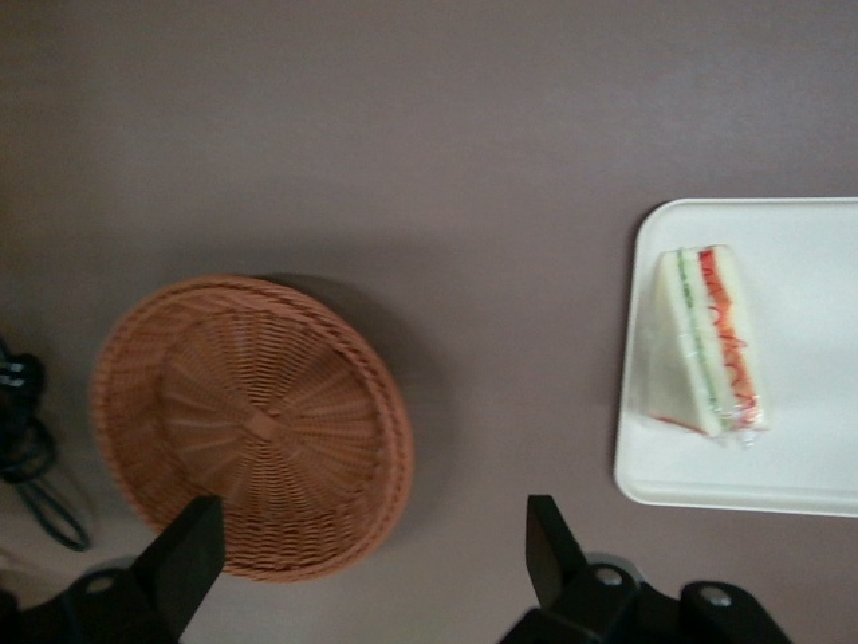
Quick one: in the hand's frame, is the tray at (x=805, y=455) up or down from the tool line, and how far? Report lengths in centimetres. 10 cm down
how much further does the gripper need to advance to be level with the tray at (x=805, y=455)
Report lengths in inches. 10 in
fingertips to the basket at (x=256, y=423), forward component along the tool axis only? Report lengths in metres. 0.31 m
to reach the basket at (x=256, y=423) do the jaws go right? no
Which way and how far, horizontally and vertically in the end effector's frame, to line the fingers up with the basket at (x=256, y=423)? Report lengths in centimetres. 15 cm left / 9 cm down
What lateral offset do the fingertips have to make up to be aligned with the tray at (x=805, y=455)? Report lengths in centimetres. 33 cm right
